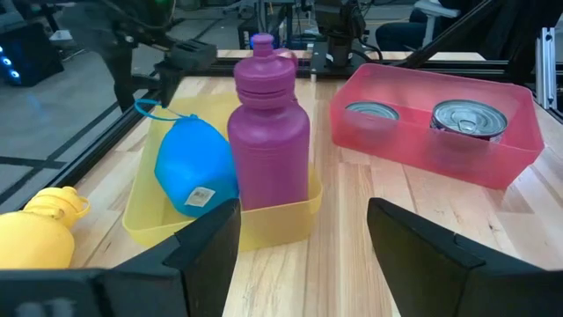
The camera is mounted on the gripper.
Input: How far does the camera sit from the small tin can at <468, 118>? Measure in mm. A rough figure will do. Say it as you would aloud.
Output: three hundred sixty-six millimetres
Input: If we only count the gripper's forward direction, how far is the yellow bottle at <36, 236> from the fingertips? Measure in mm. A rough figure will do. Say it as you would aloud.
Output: one hundred twenty millimetres
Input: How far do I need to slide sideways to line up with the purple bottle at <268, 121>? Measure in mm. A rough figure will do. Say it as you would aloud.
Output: left twenty-three millimetres
